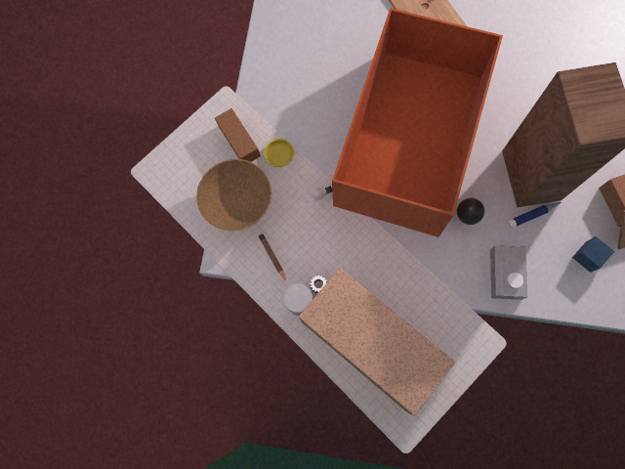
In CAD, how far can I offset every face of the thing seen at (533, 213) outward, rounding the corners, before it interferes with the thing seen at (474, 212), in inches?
1.7 inches
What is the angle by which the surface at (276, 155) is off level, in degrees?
0 degrees
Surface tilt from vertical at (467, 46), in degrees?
0 degrees
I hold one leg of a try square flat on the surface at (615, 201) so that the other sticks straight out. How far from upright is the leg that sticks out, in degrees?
89 degrees
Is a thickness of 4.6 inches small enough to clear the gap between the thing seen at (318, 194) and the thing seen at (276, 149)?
No
